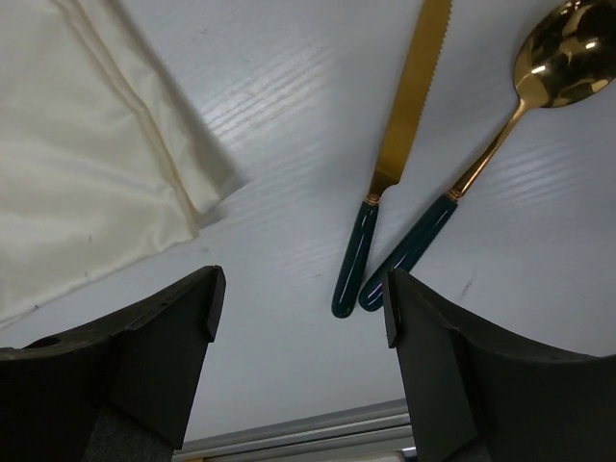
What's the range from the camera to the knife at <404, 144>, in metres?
0.193 m.
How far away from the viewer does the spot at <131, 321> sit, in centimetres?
9.0 cm.
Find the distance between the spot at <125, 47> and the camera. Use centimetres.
19.8 cm.
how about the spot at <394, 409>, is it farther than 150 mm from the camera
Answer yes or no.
Yes.
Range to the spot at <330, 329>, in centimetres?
26.0 cm.
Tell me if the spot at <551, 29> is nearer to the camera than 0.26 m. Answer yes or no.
Yes.
